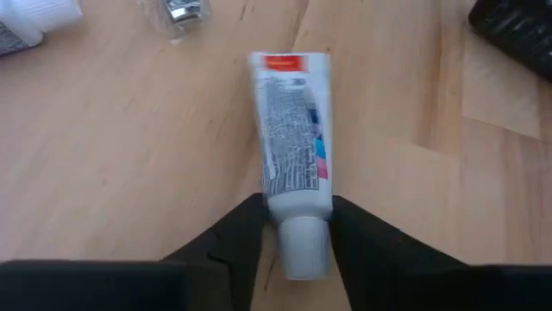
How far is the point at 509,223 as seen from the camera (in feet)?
0.388

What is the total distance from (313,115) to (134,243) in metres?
0.079

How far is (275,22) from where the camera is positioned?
14.4cm

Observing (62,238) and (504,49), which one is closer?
(62,238)

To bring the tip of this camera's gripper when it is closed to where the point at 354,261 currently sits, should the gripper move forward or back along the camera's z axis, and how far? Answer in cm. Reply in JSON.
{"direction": "back", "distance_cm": 2.9}

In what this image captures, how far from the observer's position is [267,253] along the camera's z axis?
103mm

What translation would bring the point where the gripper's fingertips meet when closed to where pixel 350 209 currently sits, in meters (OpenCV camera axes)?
(0.014, -0.002, -0.019)

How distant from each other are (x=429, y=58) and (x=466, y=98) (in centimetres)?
2.8

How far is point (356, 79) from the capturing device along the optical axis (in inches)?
5.39

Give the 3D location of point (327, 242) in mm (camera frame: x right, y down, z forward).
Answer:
(18, 28, 93)

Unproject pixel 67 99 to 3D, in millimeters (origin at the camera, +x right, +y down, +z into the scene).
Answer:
(-86, -24, 116)

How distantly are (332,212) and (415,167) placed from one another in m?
0.052

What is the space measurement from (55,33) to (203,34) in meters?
0.066

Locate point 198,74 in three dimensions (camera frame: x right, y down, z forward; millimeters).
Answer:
(-34, -38, 128)

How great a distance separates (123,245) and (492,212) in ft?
0.490

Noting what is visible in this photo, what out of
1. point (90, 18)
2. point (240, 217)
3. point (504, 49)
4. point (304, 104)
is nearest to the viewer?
point (240, 217)

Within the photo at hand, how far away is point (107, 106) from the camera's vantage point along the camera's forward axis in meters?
0.117

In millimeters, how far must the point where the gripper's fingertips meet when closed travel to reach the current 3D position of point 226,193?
29

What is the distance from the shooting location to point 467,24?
0.160 m

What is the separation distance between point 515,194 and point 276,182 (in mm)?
111

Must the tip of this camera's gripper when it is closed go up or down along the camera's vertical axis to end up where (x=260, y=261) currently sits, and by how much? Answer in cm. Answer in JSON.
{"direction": "down", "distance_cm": 1.9}

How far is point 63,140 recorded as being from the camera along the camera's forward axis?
0.361ft

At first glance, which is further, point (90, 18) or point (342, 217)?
point (90, 18)

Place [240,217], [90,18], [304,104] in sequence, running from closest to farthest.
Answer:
[240,217] < [304,104] < [90,18]

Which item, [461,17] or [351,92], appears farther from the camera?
[461,17]

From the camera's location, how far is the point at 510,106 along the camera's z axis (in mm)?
142

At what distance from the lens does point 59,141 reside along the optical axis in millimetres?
110
